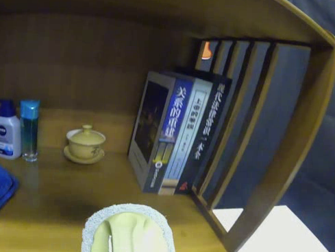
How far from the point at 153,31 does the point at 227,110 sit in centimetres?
27.8

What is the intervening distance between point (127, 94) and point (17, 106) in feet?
0.866

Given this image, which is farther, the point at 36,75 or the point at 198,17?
the point at 36,75

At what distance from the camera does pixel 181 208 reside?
1.317 ft

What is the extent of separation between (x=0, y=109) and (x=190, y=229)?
1.495 ft

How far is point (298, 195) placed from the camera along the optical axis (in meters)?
0.999

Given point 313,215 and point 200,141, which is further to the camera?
point 313,215

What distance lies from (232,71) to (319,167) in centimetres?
90.3

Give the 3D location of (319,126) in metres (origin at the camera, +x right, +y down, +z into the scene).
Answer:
(0.190, -0.014, 0.236)

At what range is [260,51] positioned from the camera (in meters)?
0.352

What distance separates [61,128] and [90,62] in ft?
0.643

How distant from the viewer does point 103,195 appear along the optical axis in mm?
376

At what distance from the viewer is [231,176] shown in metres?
0.365

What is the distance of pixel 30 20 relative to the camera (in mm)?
383

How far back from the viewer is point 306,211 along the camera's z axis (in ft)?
3.039

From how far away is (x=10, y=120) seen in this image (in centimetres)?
37.9

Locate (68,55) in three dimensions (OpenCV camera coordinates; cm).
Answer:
(-20.8, -19.2, 45.0)

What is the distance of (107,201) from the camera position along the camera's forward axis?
0.363 meters

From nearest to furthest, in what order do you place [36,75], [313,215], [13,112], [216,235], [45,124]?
[216,235]
[13,112]
[36,75]
[45,124]
[313,215]

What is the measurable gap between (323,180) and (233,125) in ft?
2.896

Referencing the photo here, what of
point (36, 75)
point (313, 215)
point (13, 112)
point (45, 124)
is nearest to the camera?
point (13, 112)

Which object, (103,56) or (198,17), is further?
(103,56)

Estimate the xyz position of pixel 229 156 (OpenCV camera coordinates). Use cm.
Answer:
(10.6, 5.6, 37.0)
